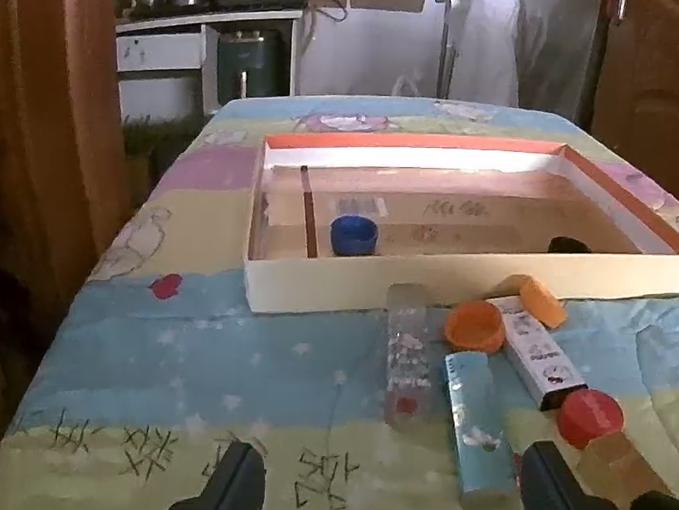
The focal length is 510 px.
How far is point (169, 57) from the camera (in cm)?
149.6
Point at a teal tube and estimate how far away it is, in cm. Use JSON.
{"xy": [476, 432], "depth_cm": 20.2}
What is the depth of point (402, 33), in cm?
198.0
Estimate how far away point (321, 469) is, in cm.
19.1
